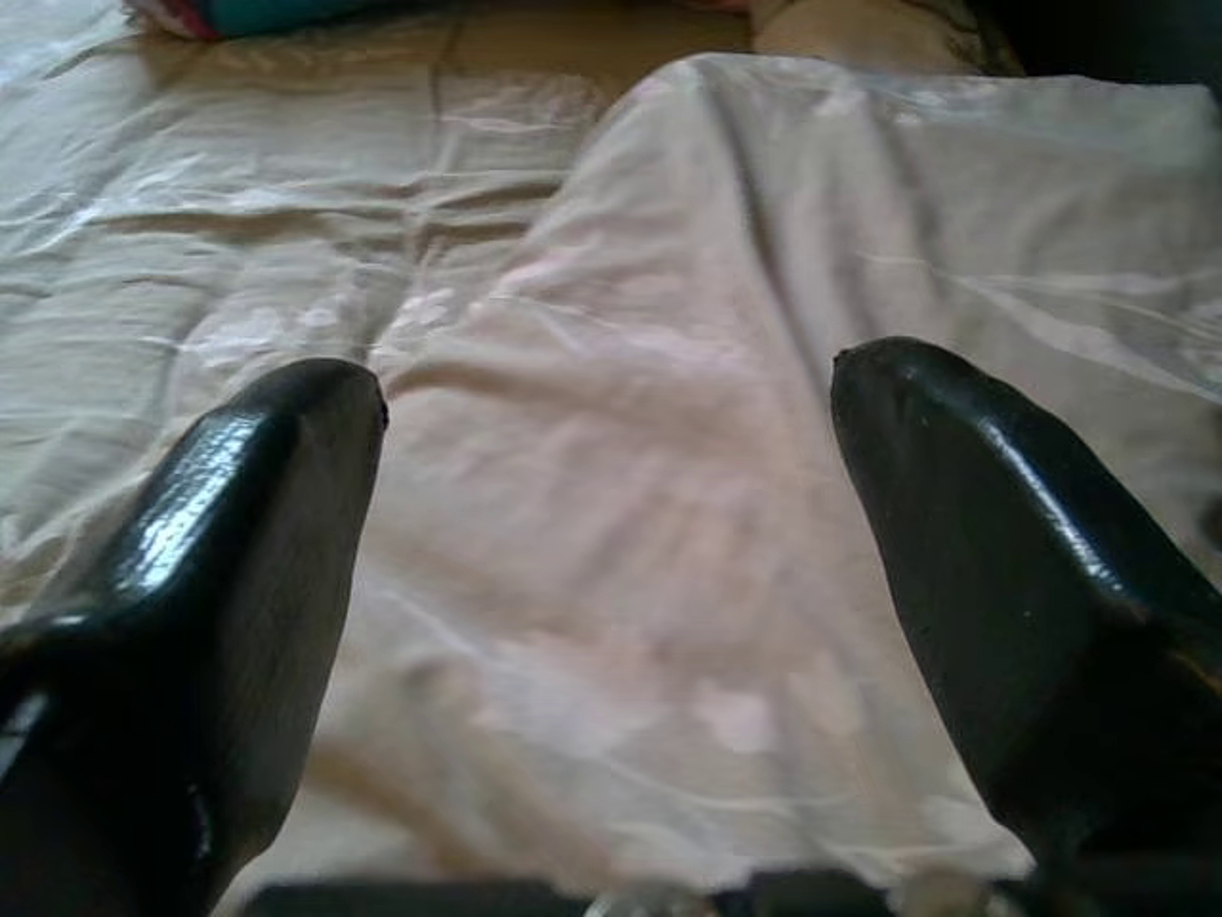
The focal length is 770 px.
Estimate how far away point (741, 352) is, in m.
0.33
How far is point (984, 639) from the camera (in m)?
0.07
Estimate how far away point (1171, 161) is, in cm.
36.2
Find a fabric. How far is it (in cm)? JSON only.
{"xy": [902, 37], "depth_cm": 57.5}
